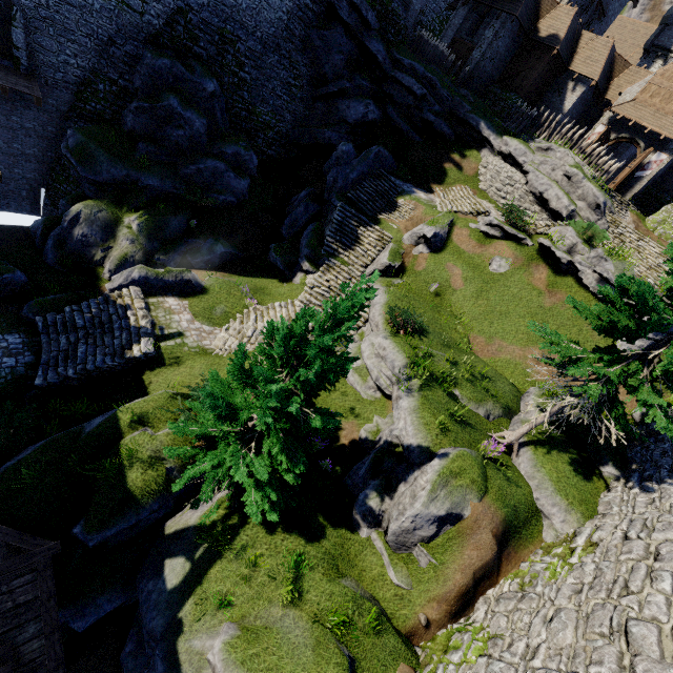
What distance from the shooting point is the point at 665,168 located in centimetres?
2620

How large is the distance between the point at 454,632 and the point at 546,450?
6214 millimetres

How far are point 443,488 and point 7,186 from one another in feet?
92.5

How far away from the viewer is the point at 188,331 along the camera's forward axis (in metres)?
15.2

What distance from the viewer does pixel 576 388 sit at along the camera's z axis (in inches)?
335

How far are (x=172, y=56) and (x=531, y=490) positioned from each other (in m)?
27.8

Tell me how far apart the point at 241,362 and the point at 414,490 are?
221 inches

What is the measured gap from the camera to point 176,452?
9.29m

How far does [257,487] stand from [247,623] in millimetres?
2867

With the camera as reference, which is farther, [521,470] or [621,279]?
[521,470]

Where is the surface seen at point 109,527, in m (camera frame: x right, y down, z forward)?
(-5.92, 4.99, 8.79)

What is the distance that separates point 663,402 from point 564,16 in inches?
1421

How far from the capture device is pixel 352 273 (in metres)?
19.6

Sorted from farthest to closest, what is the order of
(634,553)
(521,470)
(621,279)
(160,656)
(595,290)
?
(595,290) → (521,470) → (621,279) → (160,656) → (634,553)

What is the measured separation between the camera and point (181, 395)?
12.2 m

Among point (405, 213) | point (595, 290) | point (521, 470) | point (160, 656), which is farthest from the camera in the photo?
point (405, 213)

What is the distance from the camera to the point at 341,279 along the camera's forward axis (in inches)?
757

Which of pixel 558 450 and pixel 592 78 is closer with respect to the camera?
pixel 558 450

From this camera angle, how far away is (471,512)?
8.72 m

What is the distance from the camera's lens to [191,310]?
53.3 feet

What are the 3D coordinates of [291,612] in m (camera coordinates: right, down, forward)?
(-1.05, 6.50, 7.92)

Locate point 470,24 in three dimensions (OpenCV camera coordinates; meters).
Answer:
(11.66, -27.12, 29.27)

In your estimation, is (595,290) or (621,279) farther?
(595,290)
